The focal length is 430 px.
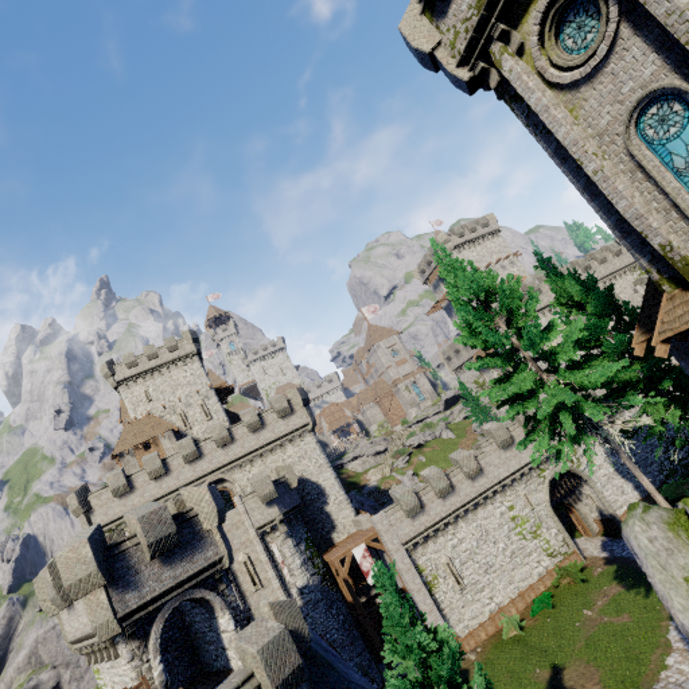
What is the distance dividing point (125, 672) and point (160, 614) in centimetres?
206

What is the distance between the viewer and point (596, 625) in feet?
86.7

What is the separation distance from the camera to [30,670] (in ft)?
189

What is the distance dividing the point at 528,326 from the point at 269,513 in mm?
24254

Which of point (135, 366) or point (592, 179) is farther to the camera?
point (135, 366)

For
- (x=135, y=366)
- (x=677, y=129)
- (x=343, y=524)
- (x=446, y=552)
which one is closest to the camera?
(x=677, y=129)

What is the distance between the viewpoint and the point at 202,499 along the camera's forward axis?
19.0m

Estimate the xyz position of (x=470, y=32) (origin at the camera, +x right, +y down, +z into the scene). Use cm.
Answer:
(407, -1025, 1510)

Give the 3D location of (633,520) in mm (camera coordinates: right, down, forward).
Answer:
(10002, 6211, 15602)

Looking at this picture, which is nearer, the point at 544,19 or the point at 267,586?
the point at 544,19

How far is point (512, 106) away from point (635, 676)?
26145 millimetres

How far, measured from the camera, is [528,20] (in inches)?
549

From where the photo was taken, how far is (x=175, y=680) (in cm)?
1850

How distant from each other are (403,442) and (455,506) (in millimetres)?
37768

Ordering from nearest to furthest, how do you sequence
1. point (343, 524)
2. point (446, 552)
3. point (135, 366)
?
point (446, 552) → point (343, 524) → point (135, 366)

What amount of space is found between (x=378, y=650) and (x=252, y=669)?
2011 cm

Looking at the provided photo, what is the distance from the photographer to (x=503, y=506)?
35.0 meters

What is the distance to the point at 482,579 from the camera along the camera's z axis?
32.3 meters

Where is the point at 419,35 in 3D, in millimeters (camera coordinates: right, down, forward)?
(2618, -11161, 16432)

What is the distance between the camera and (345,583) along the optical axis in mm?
30420

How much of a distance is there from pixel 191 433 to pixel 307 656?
35.5 metres

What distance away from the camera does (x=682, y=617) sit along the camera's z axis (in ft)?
43.5

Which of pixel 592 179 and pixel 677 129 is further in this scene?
pixel 592 179
